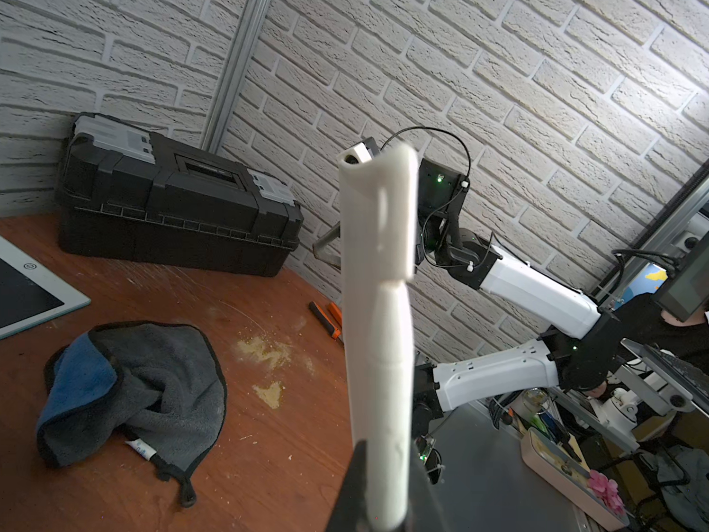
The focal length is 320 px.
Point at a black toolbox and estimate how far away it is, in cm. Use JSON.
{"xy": [156, 201], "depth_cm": 53.3}
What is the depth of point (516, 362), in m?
0.52
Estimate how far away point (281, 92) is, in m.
0.78
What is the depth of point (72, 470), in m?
0.33
